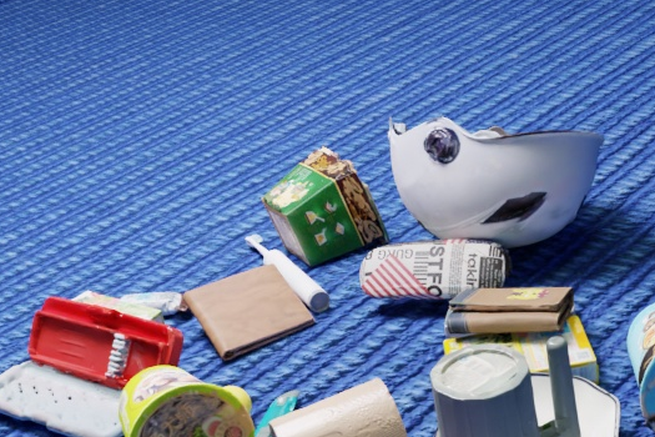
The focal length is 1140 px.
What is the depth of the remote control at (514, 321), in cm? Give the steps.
Edges: (444, 324), (563, 322)
Physical span across the view ≈ 12.5 cm
Span in pixels = sqrt((563 - 444)^2 + (324 - 322)^2) = 119 px
Depth = focal length * physical span / span in pixels = 1140 * 12.5 / 119 = 119.7 cm
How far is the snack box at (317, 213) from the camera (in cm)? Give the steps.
Edges: (316, 149), (364, 247)
Physical span across the view ≈ 13.4 cm
Span in pixels = sqrt((364 - 316)^2 + (247 - 149)^2) = 109 px
Depth = focal length * physical span / span in pixels = 1140 * 13.4 / 109 = 140.1 cm
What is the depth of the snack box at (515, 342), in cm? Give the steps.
Edges: (442, 341), (597, 362)
Physical span across the view ≈ 15.2 cm
Span in pixels = sqrt((597 - 442)^2 + (362 - 341)^2) = 156 px
Depth = focal length * physical span / span in pixels = 1140 * 15.2 / 156 = 111.1 cm
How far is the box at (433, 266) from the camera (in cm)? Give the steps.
Edges: (359, 270), (507, 270)
Physical span across the view ≈ 16.5 cm
Span in pixels = 507 - 359 = 148 px
Depth = focal length * physical span / span in pixels = 1140 * 16.5 / 148 = 127.1 cm
